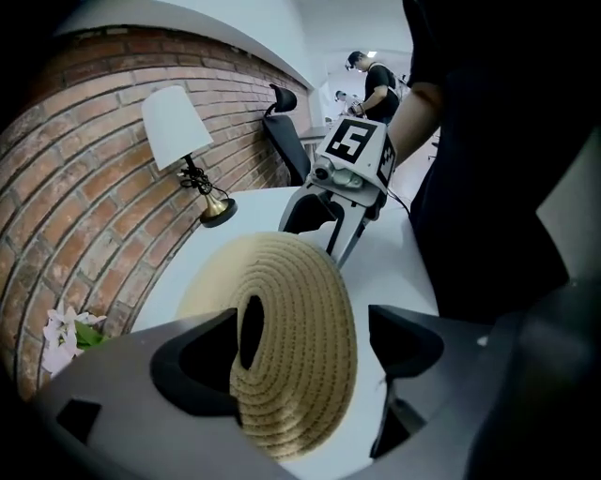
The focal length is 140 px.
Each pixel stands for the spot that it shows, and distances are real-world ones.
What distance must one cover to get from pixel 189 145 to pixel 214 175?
261 mm

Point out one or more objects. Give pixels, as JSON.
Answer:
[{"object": "woven box", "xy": [292, 328]}]

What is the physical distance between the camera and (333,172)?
0.17m

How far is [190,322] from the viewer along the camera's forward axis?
57 millimetres

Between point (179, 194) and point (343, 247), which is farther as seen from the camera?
point (179, 194)

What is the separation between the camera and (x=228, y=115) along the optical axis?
18.63 inches

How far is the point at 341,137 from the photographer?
14.7cm

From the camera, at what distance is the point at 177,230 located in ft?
1.16

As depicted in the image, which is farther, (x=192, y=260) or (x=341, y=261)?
(x=192, y=260)

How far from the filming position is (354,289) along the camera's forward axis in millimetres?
221

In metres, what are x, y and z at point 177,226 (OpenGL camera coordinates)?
(-0.383, 0.043, -0.354)

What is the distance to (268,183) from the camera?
885mm

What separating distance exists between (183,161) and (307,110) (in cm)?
235.1

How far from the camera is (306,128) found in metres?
1.75

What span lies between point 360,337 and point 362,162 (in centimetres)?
22.5

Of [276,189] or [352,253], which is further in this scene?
[276,189]

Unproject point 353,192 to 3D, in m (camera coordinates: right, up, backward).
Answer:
(0.062, 0.058, -0.163)

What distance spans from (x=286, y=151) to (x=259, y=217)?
588mm
